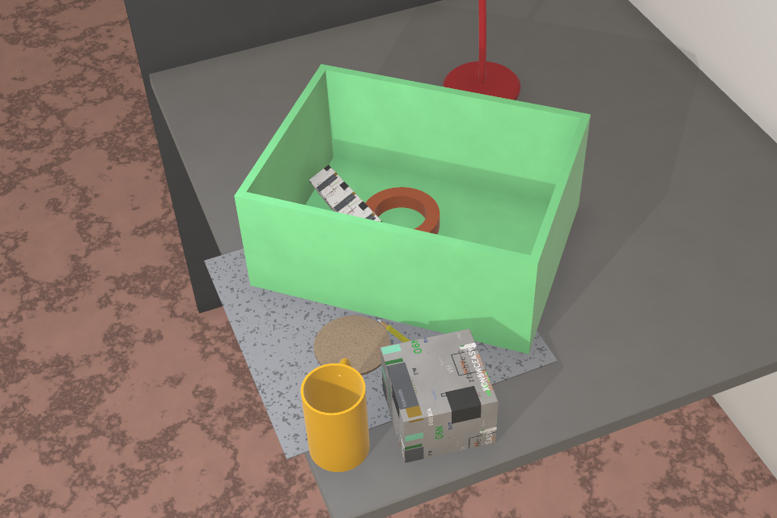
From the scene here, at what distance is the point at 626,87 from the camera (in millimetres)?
1802

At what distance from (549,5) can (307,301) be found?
829mm

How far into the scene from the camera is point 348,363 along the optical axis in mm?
1292

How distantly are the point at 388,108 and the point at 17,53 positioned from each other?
1.806 m

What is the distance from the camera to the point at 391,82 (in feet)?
5.078

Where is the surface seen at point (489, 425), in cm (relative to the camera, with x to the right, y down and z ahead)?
(12.0, 19.8, 128.4)

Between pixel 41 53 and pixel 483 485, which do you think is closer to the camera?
pixel 483 485

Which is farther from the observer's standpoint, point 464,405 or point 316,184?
point 316,184

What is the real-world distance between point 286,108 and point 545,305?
592 mm

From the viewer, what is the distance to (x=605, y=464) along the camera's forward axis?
202.0 centimetres

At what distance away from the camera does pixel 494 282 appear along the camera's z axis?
52.57 inches

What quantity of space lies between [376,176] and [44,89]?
1.567m

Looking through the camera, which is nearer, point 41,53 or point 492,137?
point 492,137

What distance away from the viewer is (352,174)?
1.663 metres

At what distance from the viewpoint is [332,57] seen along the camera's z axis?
6.193ft

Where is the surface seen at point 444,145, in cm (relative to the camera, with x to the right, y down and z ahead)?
(8.3, -16.8, 159.6)

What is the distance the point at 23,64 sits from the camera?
2.978 metres
